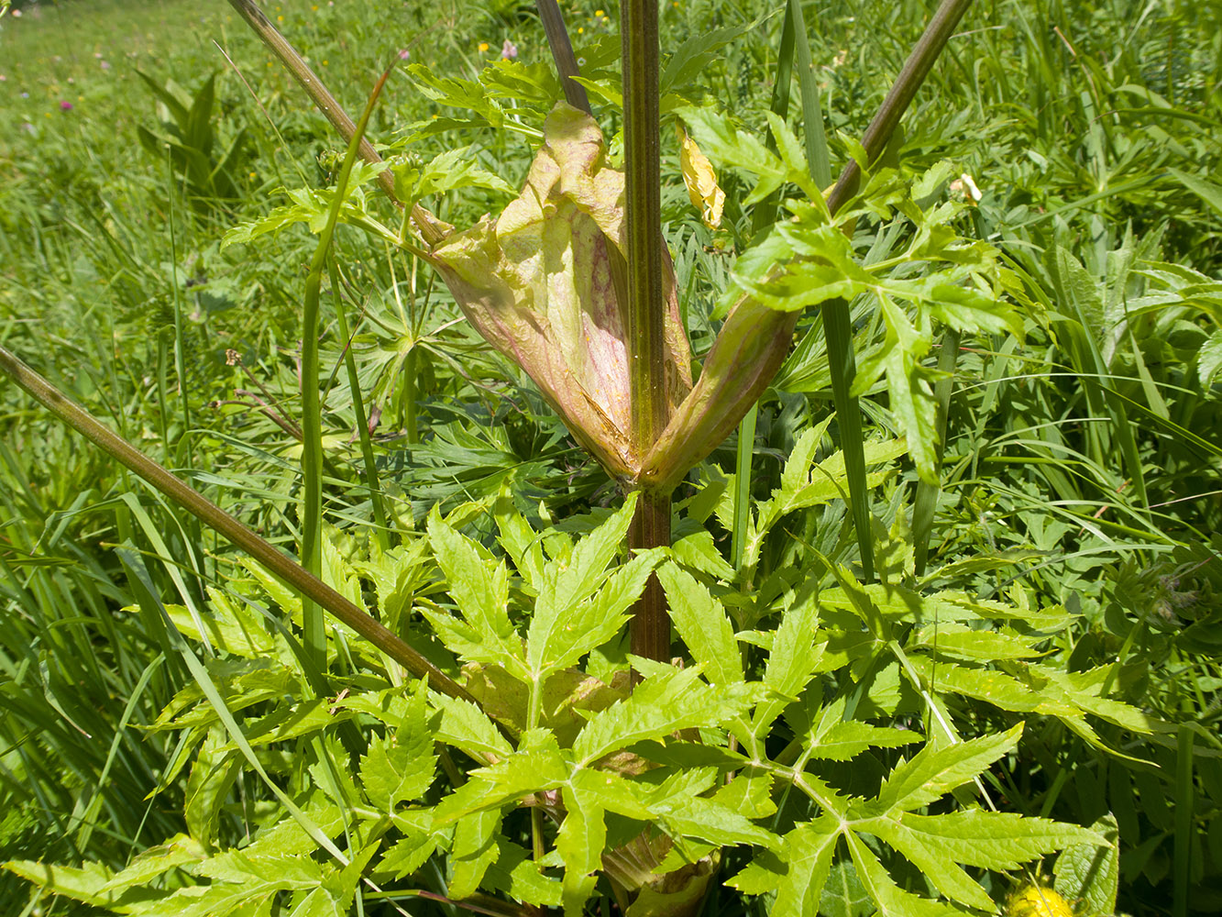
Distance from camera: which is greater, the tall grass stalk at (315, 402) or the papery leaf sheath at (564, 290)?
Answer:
The papery leaf sheath
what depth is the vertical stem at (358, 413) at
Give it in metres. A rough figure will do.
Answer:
Approximately 0.40 metres
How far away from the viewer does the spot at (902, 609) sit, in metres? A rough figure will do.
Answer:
Approximately 0.37 metres
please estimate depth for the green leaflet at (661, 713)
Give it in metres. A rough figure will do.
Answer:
Approximately 0.32 metres
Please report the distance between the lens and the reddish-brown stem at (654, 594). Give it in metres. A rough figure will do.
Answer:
Approximately 0.39 metres
